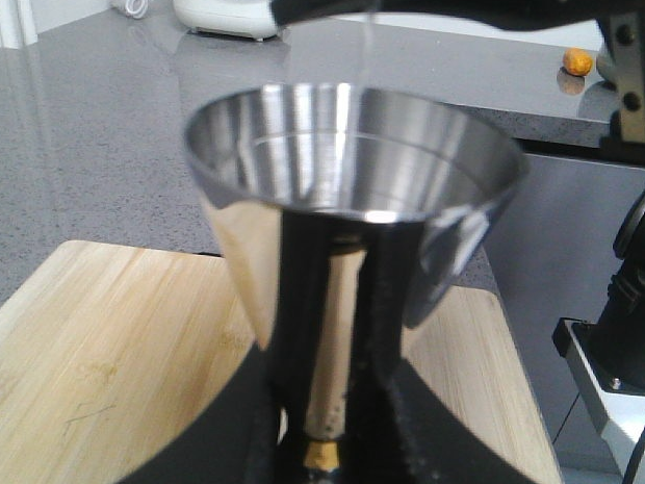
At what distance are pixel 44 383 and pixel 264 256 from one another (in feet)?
0.708

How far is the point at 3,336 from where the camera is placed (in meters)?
0.258

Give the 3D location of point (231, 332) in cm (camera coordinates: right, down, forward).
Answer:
(-4.9, 4.8, 27.7)

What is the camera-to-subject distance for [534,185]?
80.4cm

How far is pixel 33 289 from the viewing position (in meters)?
0.289

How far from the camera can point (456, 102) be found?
751 mm

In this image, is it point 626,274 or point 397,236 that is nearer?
point 397,236

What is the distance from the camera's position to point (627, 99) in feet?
0.392

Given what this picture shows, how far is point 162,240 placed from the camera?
374 millimetres

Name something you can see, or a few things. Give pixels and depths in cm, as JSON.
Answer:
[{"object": "steel jigger", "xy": [352, 149], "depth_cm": 12.4}, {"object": "white appliance", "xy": [227, 11], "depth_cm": 89.1}]

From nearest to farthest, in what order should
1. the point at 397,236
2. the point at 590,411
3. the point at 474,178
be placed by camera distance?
the point at 397,236 < the point at 474,178 < the point at 590,411

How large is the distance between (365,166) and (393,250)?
66 millimetres

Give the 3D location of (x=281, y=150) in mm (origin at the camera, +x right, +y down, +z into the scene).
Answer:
(-9, -21, 117)

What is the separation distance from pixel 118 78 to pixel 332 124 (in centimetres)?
64.1

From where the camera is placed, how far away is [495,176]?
0.339 feet

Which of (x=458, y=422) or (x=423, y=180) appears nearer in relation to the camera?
(x=458, y=422)

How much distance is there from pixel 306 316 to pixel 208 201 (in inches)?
0.85

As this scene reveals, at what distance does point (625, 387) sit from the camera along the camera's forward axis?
42.6 centimetres
